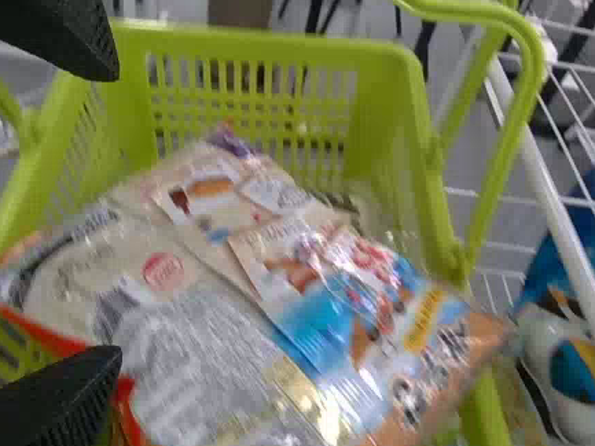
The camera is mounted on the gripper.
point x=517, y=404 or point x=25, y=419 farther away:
Point x=517, y=404.
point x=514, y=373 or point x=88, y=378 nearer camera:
Point x=88, y=378.
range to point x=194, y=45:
0.400 m.
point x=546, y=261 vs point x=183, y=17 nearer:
Point x=546, y=261.
